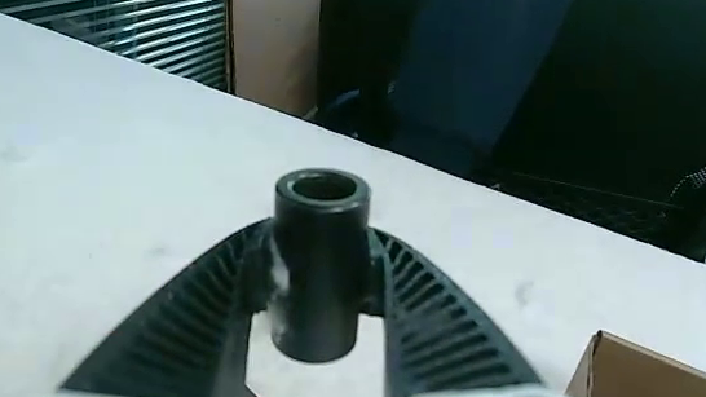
The black sleeve near (x=321, y=268) width? A rough figure will do.

2cm.

What would a ruler say the black sleeve near (x=321, y=268) is, lengthwise? A rough figure will do.

4cm.

Which is closest to the camera between the dark chair near (x=481, y=29) and the black sleeve near (x=321, y=268)?

The black sleeve.

